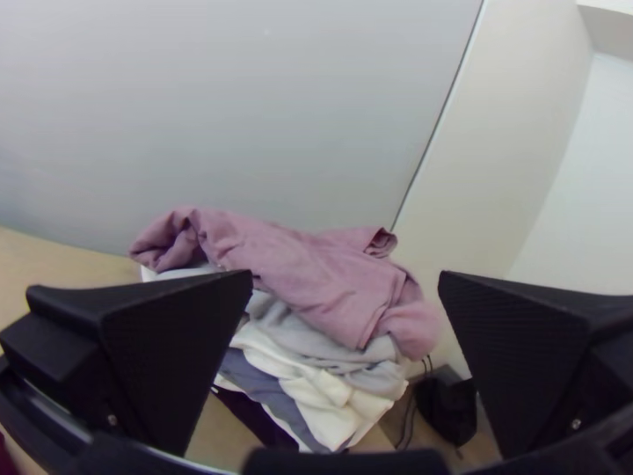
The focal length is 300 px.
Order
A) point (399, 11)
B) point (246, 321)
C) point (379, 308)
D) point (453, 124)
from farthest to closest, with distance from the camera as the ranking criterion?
point (453, 124)
point (399, 11)
point (246, 321)
point (379, 308)

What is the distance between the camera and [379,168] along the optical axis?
0.66 metres

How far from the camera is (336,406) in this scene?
0.22 meters

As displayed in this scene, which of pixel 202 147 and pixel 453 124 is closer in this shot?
pixel 202 147

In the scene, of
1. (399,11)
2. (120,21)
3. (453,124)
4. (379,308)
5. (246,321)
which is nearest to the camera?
(379,308)

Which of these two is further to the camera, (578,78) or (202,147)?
(578,78)

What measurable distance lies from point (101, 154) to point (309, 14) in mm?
433

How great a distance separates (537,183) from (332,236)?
1205 mm

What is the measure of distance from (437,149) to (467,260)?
54.1 cm

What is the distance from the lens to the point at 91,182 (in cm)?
41.6

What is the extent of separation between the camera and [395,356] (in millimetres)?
210

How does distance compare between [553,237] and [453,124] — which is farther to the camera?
[553,237]

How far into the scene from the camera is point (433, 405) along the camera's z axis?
1.31m

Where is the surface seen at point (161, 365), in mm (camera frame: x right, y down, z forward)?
(-37, 31, 60)

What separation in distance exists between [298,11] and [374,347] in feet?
1.67

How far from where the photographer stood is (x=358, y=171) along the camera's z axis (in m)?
0.64

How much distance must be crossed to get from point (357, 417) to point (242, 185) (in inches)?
17.55

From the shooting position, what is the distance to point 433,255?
0.92m

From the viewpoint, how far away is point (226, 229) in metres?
0.26

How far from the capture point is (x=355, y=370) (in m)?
0.21

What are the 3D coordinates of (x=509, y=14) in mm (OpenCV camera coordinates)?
(547, -633, 555)

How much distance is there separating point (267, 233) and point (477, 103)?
712mm

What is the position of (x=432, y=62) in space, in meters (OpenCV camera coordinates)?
(0.259, -0.395, 0.563)
